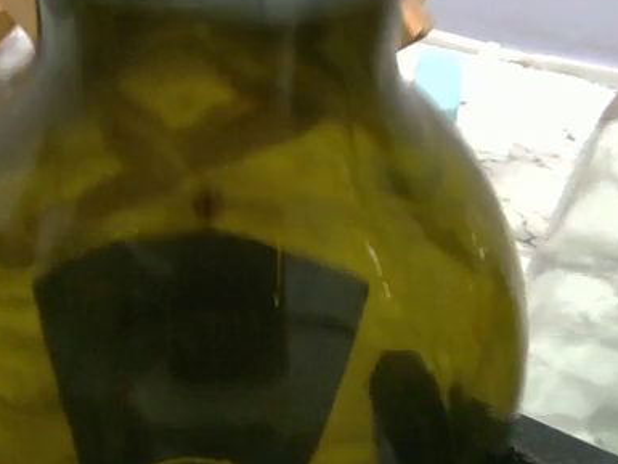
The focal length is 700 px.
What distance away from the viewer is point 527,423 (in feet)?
0.34

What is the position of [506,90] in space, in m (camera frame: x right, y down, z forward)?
(0.135, -0.098, 0.520)

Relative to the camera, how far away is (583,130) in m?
0.49

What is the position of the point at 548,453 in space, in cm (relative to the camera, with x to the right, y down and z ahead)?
(3.0, 2.8, 9.0)

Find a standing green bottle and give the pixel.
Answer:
(204, 288)

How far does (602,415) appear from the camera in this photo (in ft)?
1.01

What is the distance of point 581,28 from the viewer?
0.56 metres

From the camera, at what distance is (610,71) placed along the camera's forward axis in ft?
1.83

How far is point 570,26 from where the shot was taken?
56.6 cm

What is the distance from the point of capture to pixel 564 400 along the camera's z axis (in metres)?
0.31

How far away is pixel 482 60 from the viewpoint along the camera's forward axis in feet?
1.82
